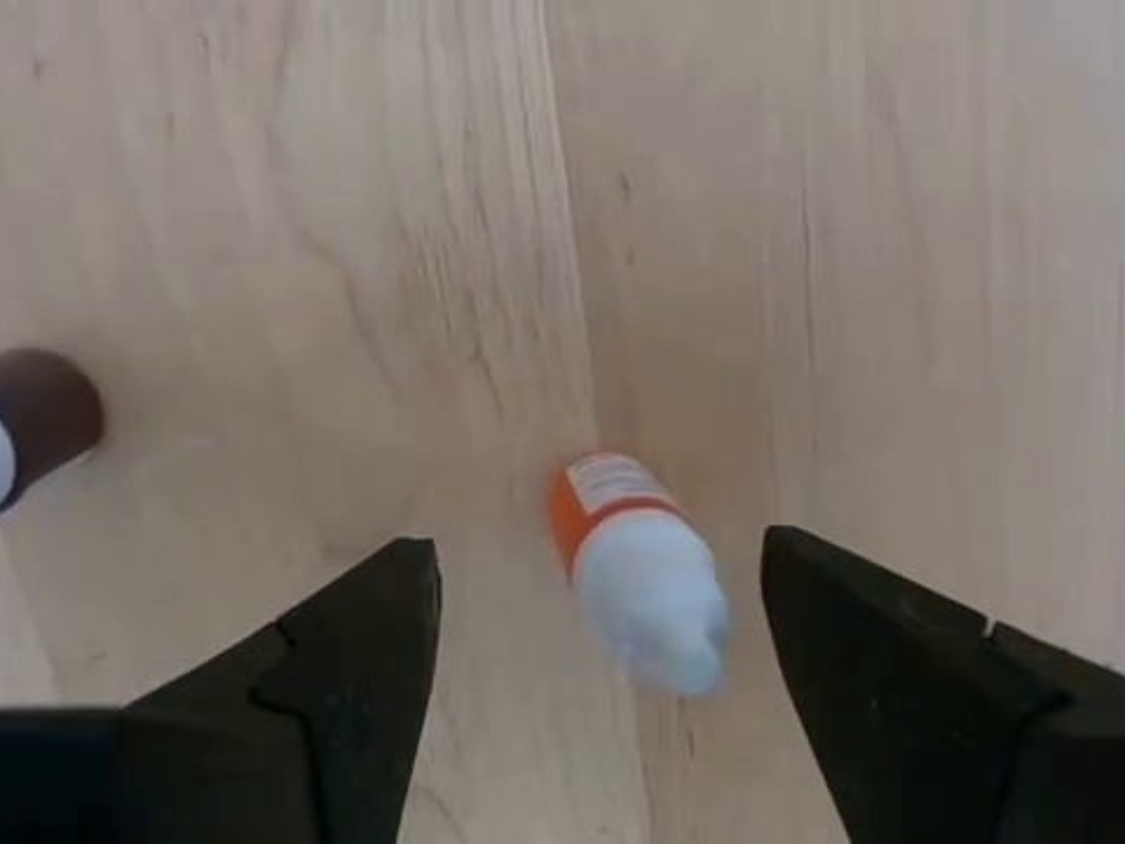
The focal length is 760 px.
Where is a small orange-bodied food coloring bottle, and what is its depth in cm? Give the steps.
Location: (633, 566)
Edge pixels: (584, 606), (707, 543)
Size in the image = √((707 − 584)² + (606 − 543)²) = 138 px
Real size ≈ 1.6 cm
Distance = focal length × real size ÷ size in the image = 760 × 1.6 ÷ 138 = 8.8 cm
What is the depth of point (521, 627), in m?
0.12
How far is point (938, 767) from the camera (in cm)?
6.8
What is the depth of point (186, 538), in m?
0.11
